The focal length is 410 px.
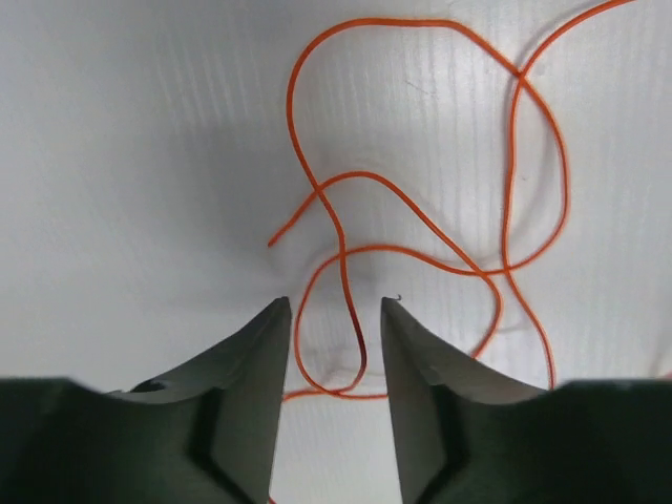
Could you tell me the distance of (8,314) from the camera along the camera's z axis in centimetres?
17.0

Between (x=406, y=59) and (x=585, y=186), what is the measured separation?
2.92 inches

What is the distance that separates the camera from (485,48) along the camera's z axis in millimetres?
122

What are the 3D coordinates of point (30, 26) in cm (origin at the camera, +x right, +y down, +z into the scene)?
(-9.3, -7.0, 12.4)

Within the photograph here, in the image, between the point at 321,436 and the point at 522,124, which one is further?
the point at 321,436

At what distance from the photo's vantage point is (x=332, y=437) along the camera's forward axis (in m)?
0.195

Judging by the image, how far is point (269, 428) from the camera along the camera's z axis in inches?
4.21

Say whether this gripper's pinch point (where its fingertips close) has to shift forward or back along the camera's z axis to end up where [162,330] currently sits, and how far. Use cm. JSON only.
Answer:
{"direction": "forward", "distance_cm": 2.1}

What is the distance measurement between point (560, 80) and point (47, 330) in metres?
0.215

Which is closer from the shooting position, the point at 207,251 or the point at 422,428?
the point at 422,428

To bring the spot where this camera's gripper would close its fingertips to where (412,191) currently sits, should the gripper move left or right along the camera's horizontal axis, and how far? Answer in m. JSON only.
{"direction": "right", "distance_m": 0.027}

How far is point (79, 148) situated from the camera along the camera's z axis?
139 mm

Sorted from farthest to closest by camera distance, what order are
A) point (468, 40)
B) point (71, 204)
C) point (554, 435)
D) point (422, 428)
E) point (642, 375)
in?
point (642, 375) → point (71, 204) → point (468, 40) → point (422, 428) → point (554, 435)

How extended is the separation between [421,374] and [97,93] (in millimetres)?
131

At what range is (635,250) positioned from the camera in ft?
0.486

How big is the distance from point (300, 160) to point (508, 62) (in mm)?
71

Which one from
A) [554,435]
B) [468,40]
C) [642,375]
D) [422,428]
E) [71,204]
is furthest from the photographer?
[642,375]

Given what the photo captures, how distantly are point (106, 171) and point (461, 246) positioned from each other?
0.128m

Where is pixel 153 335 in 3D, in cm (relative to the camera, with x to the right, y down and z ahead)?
(-7.7, 3.2, 17.2)

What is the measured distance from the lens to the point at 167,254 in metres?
0.155

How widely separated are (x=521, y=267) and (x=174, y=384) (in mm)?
127

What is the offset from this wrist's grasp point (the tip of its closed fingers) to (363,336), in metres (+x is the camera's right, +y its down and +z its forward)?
(0.012, 0.015, 0.019)

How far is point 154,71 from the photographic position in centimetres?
12.8

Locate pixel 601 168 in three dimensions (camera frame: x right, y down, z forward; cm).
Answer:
(8.8, -3.0, 13.6)

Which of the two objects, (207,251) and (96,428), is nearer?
(96,428)

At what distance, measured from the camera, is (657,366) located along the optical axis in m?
0.170

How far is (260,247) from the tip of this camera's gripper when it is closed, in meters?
0.034
